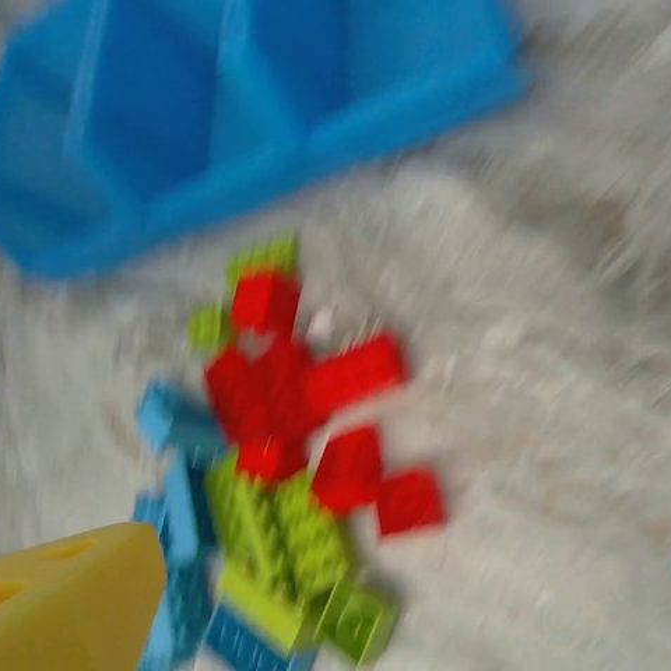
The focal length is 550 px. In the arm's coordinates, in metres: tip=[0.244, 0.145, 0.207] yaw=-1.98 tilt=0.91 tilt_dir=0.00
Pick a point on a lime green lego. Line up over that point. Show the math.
Lime green lego: at (357, 621)
Spot straight below the gripper: (613, 542)
Offset right in the image ≈ -0.130 m
Offset up in the image ≈ -0.036 m
Image right, in the arm's axes = (cos(yaw), sin(yaw)) = (cos(-1.98), sin(-1.98)) = (-0.398, -0.917)
Image up, in the arm's axes = (-sin(yaw), cos(yaw)) = (0.917, -0.398)
Move = offset right · image right + offset up · image up = -0.130 · (-0.398, -0.917) + (-0.036) · (0.917, -0.398) = (0.019, 0.134) m
Target = tip + move = (0.244, 0.145) + (0.019, 0.134) = (0.263, 0.279) m
Length of the move = √(0.019² + 0.134²) = 0.135 m
Already lined up (within 0.02 m)? 0.135 ≥ 0.02, so no
